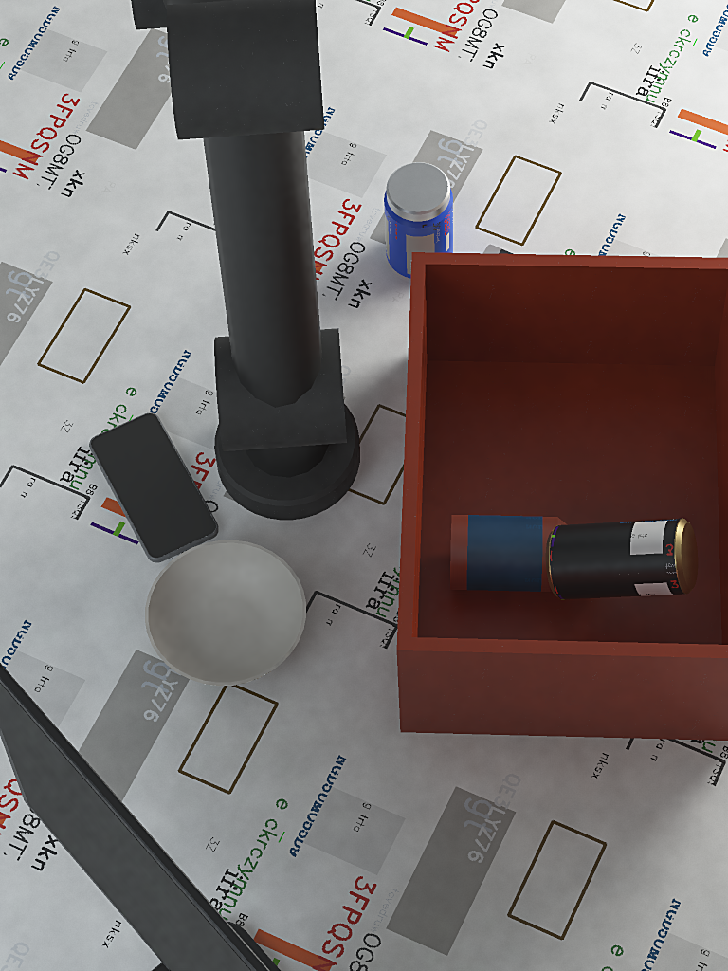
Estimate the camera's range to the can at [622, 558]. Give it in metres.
2.31 m

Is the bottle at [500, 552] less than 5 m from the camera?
yes

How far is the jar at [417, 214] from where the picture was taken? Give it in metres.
2.52 m

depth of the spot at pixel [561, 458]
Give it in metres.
2.51 m

